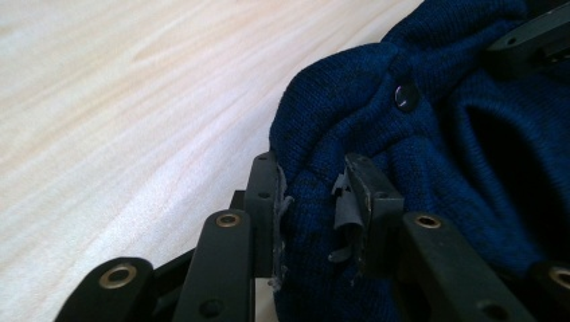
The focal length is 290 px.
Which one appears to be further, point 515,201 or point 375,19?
point 375,19

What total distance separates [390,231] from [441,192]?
3.3 centimetres

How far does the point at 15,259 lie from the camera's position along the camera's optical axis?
11.8 cm

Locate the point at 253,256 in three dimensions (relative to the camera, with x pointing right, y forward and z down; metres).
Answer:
(-0.007, 0.065, 0.021)

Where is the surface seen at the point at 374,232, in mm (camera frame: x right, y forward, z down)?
(23, 74, 18)

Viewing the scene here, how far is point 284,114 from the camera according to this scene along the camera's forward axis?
9.4cm

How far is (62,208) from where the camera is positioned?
5.00 inches

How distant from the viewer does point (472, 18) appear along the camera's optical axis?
0.100 metres

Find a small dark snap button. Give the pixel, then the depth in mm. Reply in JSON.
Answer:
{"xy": [406, 95], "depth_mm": 99}

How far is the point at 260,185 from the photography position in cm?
8.4

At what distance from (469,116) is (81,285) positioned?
5.06 inches

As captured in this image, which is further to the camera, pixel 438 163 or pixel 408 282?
pixel 438 163

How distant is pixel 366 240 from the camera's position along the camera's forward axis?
0.075 metres

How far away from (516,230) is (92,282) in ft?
0.436

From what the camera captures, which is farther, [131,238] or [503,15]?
[131,238]

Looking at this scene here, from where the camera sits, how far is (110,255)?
12.3 cm

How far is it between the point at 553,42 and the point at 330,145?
0.330 feet

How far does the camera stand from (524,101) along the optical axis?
0.117 metres
